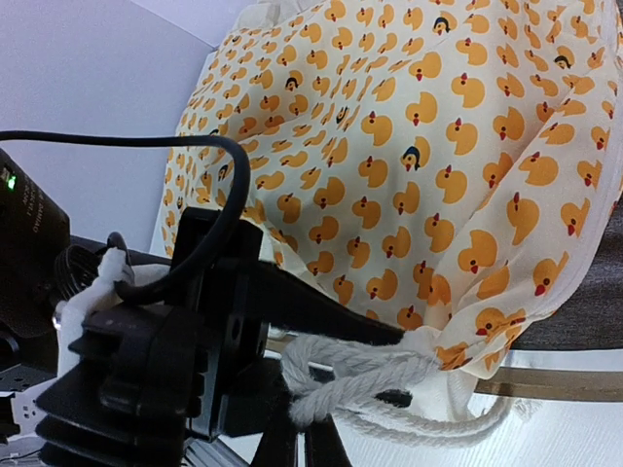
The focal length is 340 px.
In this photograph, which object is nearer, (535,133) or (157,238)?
(535,133)

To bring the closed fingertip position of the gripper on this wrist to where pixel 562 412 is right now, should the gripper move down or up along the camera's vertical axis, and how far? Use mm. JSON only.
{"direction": "down", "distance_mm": 105}

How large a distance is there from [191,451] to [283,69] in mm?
593

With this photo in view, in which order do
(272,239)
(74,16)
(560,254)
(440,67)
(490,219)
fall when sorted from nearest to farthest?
1. (560,254)
2. (490,219)
3. (440,67)
4. (272,239)
5. (74,16)

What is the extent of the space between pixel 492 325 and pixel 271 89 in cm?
22.7

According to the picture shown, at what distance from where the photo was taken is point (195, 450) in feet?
1.551

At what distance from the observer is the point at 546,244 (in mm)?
100

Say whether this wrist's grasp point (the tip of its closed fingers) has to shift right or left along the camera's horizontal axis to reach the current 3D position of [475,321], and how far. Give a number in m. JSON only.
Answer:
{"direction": "right", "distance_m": 0.062}

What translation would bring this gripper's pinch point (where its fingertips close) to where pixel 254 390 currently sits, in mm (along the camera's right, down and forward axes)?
(-19, 9, 27)

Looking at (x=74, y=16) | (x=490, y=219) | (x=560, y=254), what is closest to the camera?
(x=560, y=254)

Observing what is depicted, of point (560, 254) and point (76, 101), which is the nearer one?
point (560, 254)

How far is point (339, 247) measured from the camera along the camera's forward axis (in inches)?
7.21

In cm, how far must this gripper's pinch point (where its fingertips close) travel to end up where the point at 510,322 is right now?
7.7

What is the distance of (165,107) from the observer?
2.165ft

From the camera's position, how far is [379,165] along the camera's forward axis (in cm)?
17.0

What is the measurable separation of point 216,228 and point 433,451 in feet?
1.030

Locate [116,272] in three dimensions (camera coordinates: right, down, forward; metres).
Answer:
(-0.076, 0.016, 0.121)

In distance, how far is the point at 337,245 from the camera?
0.184 meters

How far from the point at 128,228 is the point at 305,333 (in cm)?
65.2

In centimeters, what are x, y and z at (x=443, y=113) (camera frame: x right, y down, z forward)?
(6.6, -5.8, 14.3)

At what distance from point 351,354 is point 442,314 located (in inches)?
1.68

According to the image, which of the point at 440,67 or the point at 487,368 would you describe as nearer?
the point at 487,368

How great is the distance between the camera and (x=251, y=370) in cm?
14.2

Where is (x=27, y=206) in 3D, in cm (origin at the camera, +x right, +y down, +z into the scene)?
(-10.9, -1.1, 10.0)

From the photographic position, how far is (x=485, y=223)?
0.397 ft

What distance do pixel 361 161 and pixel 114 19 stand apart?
66.9 cm

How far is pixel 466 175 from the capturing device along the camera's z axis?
0.140 m
